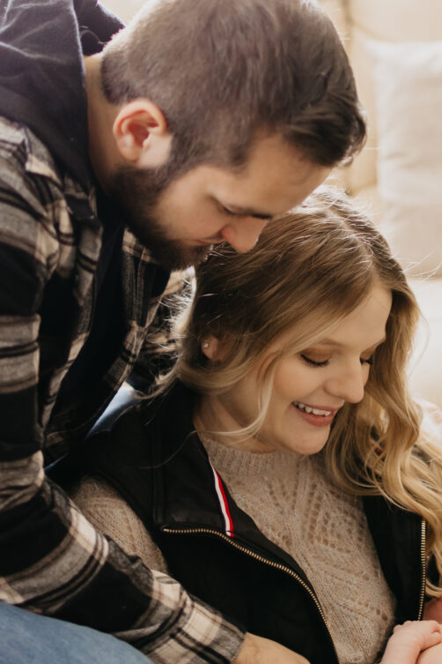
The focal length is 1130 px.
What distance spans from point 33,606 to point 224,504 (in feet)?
0.83

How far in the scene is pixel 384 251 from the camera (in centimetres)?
127

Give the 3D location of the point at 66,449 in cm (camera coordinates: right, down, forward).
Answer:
(-17, 13, 127)

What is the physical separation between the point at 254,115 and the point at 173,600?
46cm

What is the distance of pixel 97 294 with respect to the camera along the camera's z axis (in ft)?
3.86

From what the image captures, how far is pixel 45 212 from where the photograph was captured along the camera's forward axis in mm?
989

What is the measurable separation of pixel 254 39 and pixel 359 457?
22.3 inches

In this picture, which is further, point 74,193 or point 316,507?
point 316,507

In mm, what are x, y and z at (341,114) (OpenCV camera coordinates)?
(107, -193, 995)

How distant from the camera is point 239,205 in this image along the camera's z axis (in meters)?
1.02

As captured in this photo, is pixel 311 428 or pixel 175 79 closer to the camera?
pixel 175 79

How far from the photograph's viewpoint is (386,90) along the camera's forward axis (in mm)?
2365

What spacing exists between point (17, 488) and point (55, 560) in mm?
75

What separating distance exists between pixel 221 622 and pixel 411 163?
1.39 m

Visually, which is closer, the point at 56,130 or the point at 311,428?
the point at 56,130

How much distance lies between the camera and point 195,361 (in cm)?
132

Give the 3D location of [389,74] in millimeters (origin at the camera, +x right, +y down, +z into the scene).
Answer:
(356, -544, 2369)

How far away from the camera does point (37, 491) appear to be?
3.31 feet

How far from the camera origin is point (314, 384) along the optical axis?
125 centimetres

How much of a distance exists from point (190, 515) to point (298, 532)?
168 millimetres

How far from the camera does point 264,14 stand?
97cm
